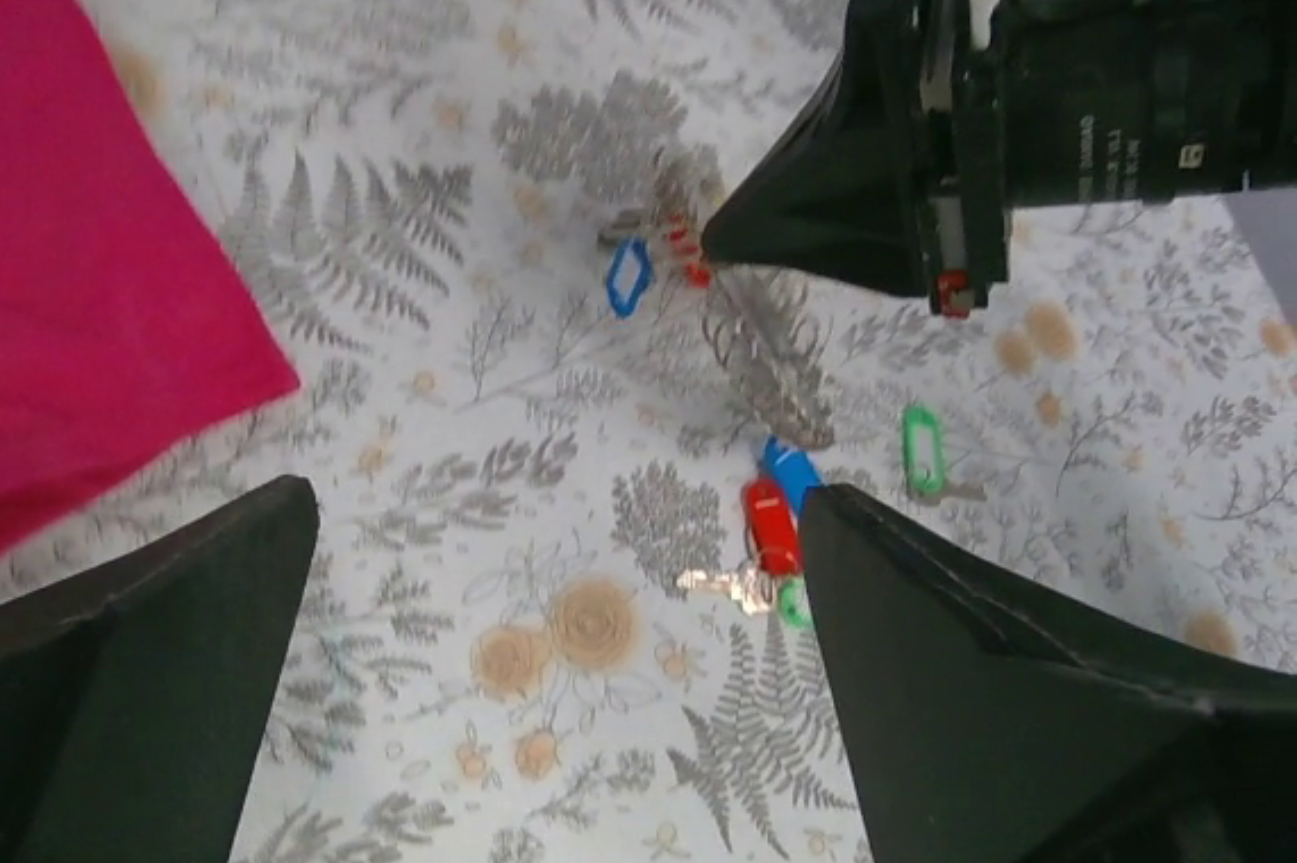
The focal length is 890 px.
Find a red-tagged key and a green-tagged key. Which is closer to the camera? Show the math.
Red-tagged key: pixel (768, 516), depth ≈ 42.2 cm
Green-tagged key: pixel (925, 475), depth ≈ 46.6 cm
Comparison: 42.2 < 46.6
Answer: red-tagged key
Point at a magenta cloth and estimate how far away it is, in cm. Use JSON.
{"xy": [53, 323], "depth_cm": 31.7}
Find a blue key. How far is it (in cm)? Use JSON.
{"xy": [789, 468], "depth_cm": 43.2}
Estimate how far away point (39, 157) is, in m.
0.338
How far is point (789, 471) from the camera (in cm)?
43.2
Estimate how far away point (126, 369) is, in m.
0.323
